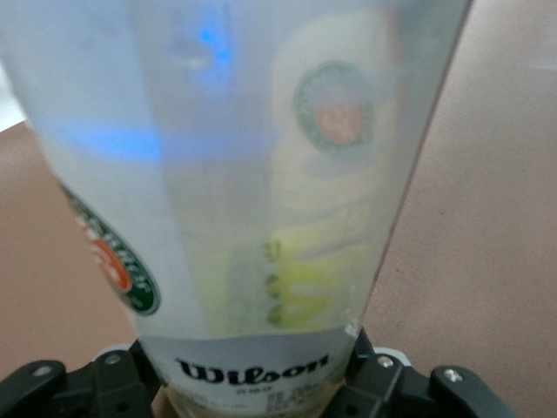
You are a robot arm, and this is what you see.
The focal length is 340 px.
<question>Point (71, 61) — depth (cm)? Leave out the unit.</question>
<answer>4.9</answer>
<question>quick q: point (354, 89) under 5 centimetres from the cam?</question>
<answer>No.</answer>
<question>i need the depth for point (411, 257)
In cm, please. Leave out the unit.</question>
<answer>20.2</answer>
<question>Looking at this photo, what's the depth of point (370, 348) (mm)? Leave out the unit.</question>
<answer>116</answer>
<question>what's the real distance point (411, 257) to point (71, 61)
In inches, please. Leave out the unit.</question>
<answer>7.6</answer>
